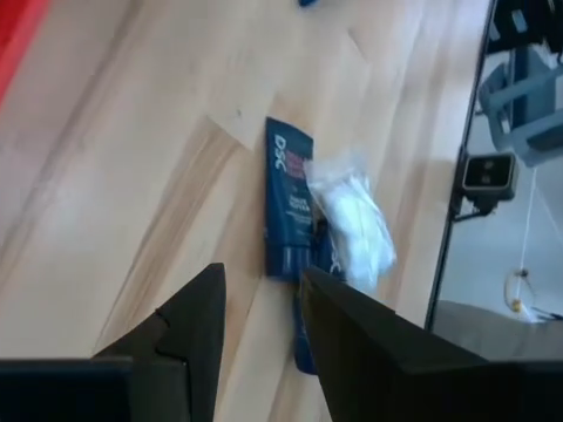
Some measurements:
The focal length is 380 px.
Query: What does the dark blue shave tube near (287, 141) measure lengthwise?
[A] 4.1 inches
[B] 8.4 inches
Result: A
